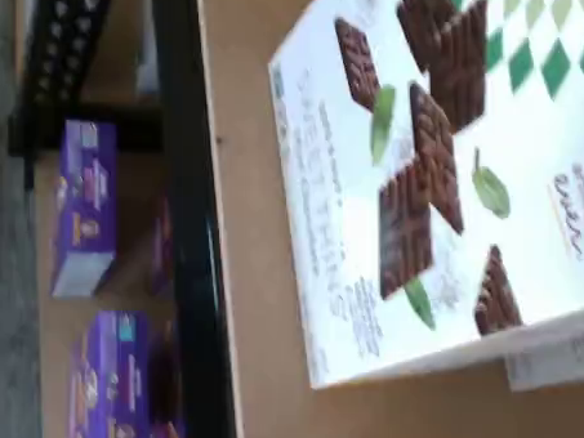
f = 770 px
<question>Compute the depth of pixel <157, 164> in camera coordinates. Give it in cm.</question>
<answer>~101.9 cm</answer>
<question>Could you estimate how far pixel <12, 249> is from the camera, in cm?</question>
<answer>~98.6 cm</answer>
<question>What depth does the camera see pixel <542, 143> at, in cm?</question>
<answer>~17.7 cm</answer>
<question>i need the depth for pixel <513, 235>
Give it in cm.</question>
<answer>~18.6 cm</answer>
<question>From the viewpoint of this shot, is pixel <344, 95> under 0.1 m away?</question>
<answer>no</answer>
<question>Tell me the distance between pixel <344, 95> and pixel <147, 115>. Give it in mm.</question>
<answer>~723 mm</answer>
